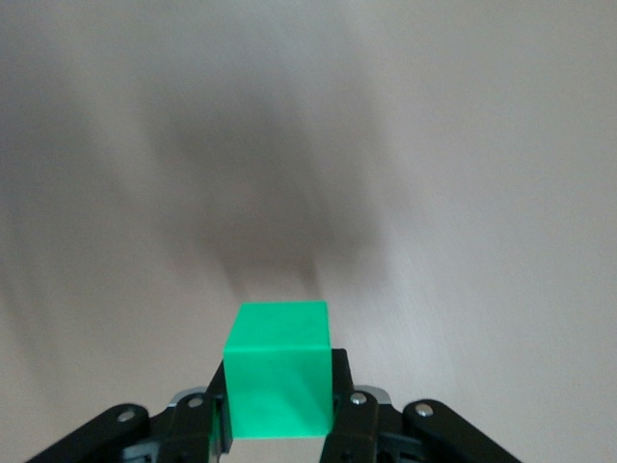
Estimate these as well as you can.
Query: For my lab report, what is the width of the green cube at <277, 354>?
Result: 1.3 inches.
